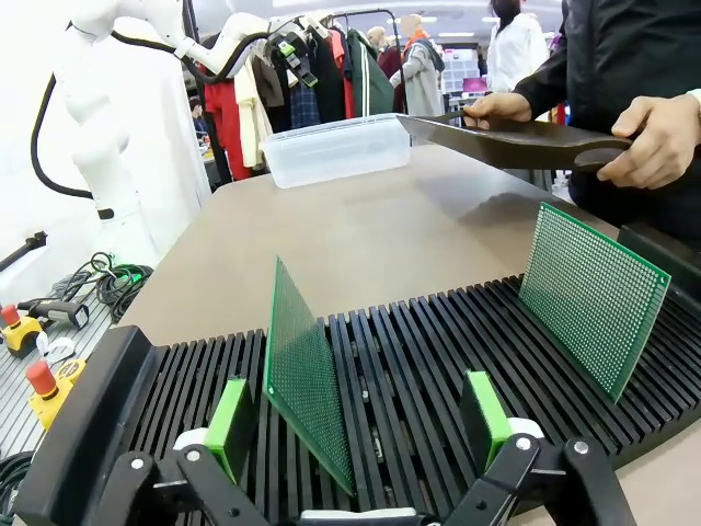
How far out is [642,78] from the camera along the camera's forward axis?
0.390 m

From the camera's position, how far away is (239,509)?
76 mm

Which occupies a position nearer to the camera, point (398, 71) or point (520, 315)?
point (520, 315)

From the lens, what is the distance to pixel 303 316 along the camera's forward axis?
233 mm

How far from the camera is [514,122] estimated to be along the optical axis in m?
0.673

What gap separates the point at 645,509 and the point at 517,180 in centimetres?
57.3

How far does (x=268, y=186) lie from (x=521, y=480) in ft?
2.764

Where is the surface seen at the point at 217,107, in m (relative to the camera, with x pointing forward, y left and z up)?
(1.943, 0.728, 0.895)

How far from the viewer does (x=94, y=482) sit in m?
0.165

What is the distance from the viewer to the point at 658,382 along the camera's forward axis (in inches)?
6.76

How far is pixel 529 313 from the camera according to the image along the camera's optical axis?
0.841 ft

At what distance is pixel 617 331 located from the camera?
17.6 centimetres

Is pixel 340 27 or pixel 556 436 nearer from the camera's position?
pixel 556 436

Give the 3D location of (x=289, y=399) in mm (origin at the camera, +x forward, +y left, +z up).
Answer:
(144, 23, -48)

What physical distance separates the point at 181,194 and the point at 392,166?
4.574 feet

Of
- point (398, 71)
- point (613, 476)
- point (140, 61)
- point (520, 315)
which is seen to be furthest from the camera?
point (398, 71)

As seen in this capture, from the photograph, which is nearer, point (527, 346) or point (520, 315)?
point (527, 346)

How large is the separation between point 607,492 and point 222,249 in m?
0.524

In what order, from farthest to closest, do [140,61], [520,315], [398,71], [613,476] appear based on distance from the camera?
[398,71] > [140,61] > [520,315] > [613,476]

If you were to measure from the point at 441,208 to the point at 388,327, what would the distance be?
304 millimetres

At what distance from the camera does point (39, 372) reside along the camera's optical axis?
0.385 m

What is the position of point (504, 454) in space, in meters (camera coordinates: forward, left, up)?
(0.089, -0.039, -0.047)

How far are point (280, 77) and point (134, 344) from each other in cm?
182.9
